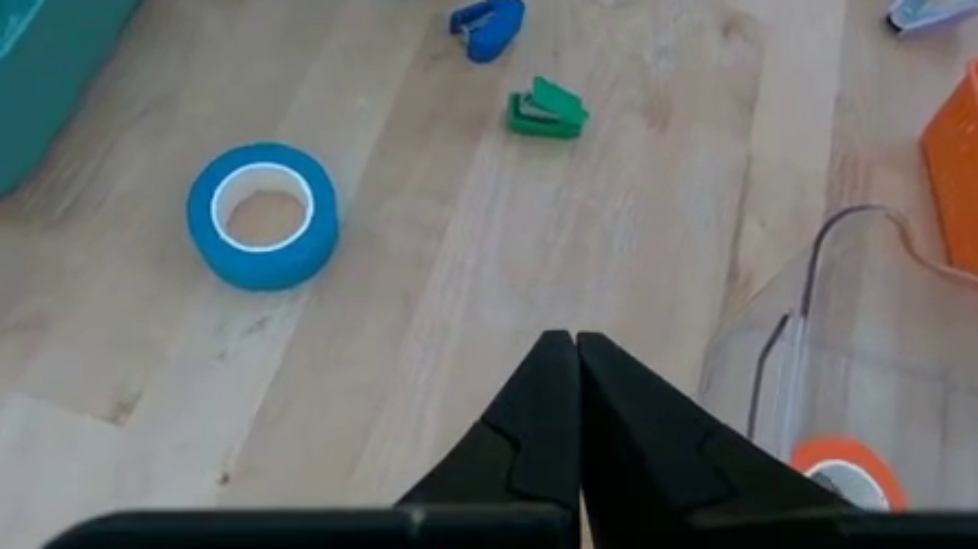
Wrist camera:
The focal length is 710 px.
breadth of the blue tape roll - 6.1 cm
